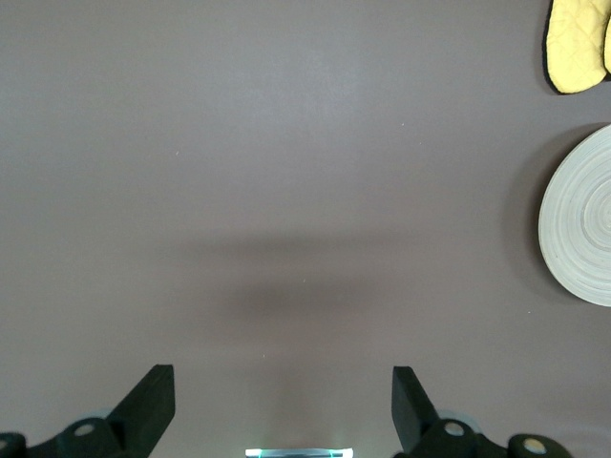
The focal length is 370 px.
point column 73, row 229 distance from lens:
22.8 inches
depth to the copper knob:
no copper knob in this image
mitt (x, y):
column 578, row 42
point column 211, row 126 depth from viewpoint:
21.7 inches
